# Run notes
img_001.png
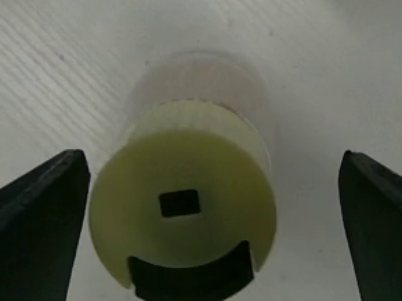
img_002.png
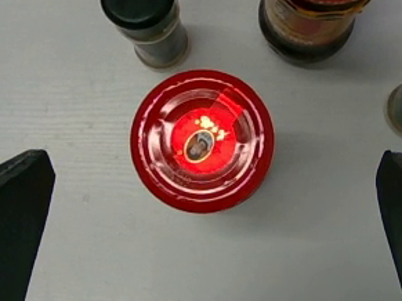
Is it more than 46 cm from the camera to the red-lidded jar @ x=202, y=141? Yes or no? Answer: No.
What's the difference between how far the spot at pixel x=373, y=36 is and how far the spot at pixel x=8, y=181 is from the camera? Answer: Approximately 25.6 cm.
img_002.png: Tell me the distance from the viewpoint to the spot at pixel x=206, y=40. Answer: Approximately 38.6 cm.
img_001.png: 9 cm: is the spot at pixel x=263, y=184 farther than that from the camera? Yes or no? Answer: Yes.
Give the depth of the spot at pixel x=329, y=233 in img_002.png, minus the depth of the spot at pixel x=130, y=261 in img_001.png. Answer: 23.1 cm.
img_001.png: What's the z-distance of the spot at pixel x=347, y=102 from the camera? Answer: Approximately 23.5 cm.
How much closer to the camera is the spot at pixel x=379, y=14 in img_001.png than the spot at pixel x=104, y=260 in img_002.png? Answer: 15.2 cm.
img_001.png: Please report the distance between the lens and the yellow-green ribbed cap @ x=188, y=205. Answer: Approximately 13.3 cm.
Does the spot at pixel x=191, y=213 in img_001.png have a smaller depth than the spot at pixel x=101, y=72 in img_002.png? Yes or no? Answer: Yes.
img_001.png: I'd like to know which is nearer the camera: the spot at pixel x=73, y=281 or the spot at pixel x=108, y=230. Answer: The spot at pixel x=108, y=230.
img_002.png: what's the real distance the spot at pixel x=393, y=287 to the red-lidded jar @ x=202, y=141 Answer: Approximately 19.4 cm.
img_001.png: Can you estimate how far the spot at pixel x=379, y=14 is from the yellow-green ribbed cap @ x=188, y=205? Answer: Approximately 14.0 cm.
